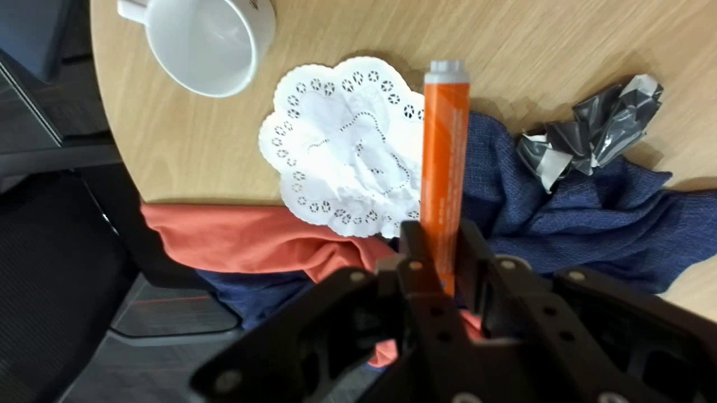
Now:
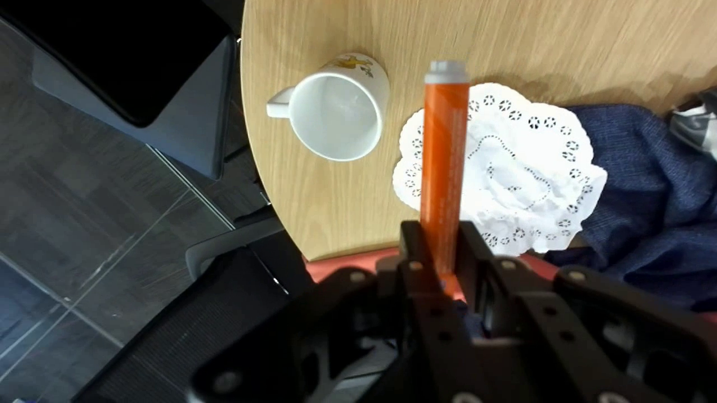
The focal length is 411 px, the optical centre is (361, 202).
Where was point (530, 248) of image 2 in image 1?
[378, 232]
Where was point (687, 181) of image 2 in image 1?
[517, 198]
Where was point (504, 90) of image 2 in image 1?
[389, 70]
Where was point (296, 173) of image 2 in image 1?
[147, 97]
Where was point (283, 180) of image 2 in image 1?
[129, 101]
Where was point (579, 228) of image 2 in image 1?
hidden
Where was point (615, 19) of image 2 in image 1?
[499, 34]
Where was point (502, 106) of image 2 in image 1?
[384, 86]
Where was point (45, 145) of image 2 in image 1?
out of view
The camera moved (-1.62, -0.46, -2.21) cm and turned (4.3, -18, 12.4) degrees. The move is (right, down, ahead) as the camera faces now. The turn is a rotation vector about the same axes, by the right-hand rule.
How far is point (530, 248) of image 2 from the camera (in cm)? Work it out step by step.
Same point in image 1: (378, 232)
Lens distortion: small
Without the rotation = (378, 232) rotated by (-4.3, 18, -12.4) degrees = (524, 247)
Shift in x = 524 − 530 = -6 px, too small to triangulate
Estimated depth ≈ 49.5 cm
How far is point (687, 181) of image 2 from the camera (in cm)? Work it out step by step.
Same point in image 1: (517, 198)
Lens distortion: small
Without the rotation = (517, 198) rotated by (-4.3, 18, -12.4) degrees = (688, 175)
Shift in y = 175 − 181 = -6 px, too small to triangulate
Estimated depth ≈ 40.7 cm
